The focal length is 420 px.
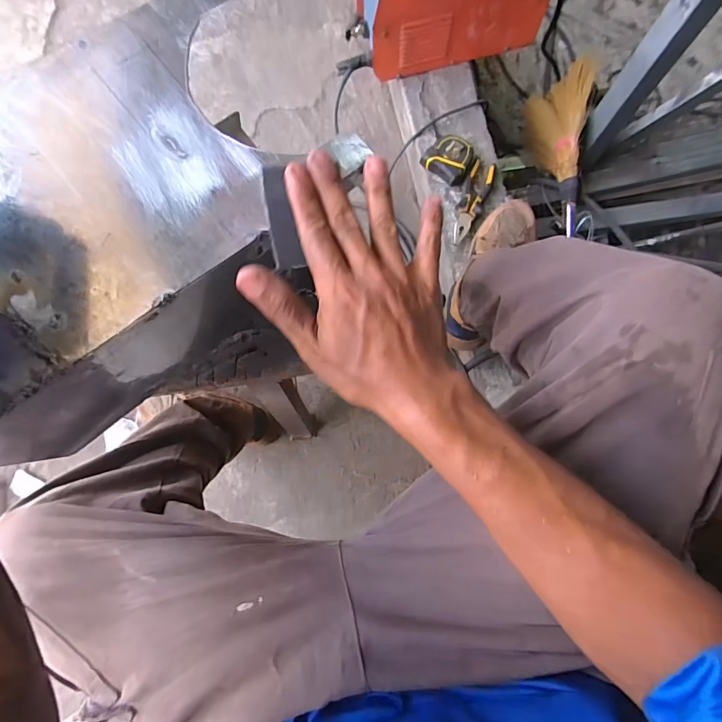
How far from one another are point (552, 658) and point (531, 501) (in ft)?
0.539

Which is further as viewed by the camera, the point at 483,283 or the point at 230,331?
the point at 483,283

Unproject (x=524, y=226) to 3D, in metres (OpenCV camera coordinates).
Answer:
(0.282, -0.233, 0.730)

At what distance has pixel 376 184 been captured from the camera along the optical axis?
0.290m

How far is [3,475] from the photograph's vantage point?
0.874 metres

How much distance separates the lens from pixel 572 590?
0.246 meters

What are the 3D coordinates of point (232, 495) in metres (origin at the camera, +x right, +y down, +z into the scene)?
(-0.254, 0.265, 0.835)

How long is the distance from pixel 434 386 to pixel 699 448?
7.67 inches

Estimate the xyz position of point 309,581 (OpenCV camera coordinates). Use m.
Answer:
(-0.045, 0.194, 0.371)

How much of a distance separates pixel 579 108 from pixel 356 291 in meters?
0.866

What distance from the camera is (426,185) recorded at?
2.684 feet

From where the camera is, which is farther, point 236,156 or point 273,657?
point 273,657

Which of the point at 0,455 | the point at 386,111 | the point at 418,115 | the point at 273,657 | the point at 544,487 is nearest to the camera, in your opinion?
the point at 544,487

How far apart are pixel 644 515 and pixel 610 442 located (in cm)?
5.7

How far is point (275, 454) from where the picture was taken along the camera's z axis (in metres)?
0.845

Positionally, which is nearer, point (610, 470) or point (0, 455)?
point (610, 470)

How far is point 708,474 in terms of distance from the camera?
298mm

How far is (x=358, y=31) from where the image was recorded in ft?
2.785

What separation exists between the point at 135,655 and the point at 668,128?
160.1cm

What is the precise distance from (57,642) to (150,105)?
44.1 centimetres

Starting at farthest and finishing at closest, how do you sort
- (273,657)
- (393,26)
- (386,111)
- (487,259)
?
1. (386,111)
2. (393,26)
3. (487,259)
4. (273,657)

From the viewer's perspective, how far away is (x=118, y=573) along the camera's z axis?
0.365m

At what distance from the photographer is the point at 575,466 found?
307 millimetres
